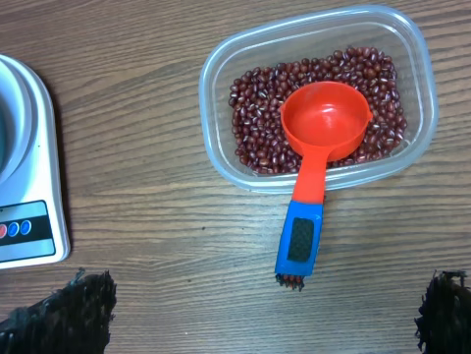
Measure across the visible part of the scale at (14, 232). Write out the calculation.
Physical span ≈ 20.7 cm
Edge pixels: (15, 60), (15, 266)
Span in the image = 266 - 60 = 206 px
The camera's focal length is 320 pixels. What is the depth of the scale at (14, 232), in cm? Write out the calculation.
Distance = focal length × physical span / span in the image = 320 × 20.7 / 206 = 32.2 cm
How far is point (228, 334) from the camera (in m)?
0.29
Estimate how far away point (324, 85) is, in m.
0.25
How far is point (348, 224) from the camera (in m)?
0.28
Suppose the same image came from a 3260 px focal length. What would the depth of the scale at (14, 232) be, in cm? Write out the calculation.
Distance = focal length × physical span / span in the image = 3260 × 20.7 / 206 = 327.6 cm
